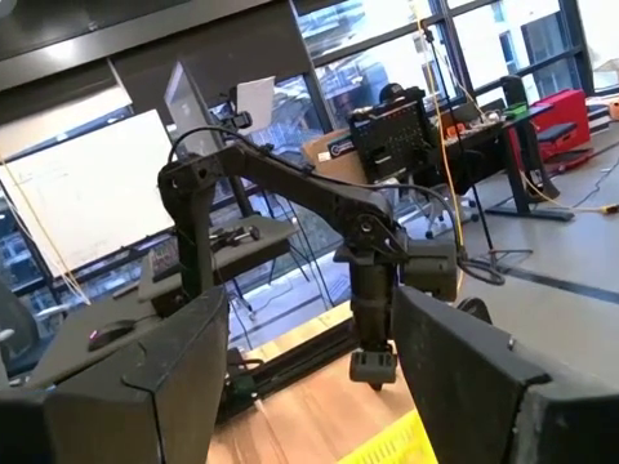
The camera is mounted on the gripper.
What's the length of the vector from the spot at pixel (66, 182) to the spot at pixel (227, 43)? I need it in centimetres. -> 165 cm.
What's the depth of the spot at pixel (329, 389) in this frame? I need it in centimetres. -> 64 cm.
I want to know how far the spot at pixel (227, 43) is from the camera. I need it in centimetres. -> 329 cm.
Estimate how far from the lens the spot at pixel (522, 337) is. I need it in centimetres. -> 193 cm.
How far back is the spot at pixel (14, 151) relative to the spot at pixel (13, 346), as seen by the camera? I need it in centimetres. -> 51 cm.
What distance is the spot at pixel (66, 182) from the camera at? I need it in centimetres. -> 280 cm.
